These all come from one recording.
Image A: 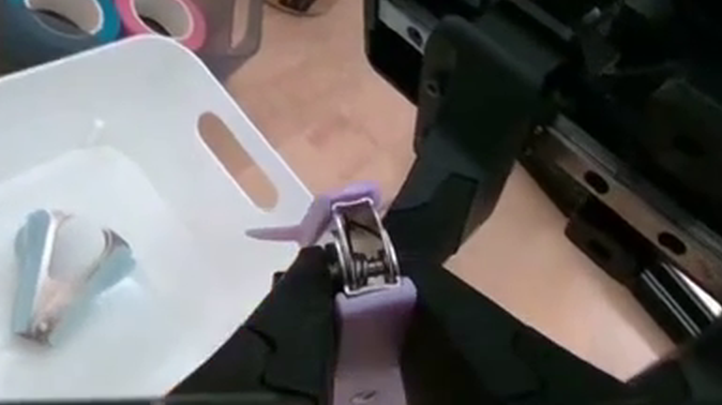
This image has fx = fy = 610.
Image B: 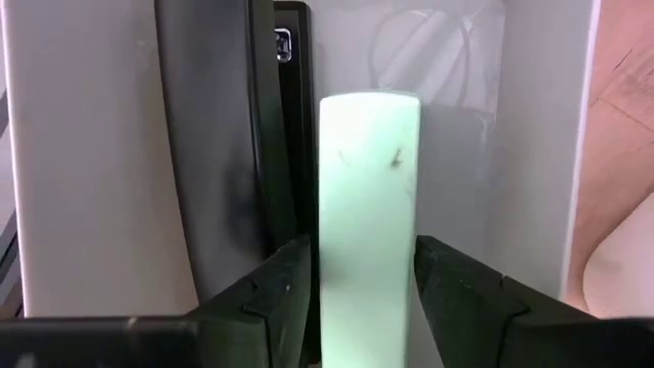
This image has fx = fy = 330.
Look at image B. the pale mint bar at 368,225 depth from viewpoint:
9.5 centimeters.
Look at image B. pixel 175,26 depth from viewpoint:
9.4 centimeters.
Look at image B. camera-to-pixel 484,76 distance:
12.9 centimeters.
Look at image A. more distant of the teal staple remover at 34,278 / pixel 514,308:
Pixel 514,308.
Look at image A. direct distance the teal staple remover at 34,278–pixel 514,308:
35.5 centimeters.
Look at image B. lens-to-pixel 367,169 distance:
9.1 centimeters.
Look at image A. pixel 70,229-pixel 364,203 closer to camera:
Pixel 364,203.
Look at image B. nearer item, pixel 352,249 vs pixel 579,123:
Pixel 579,123.
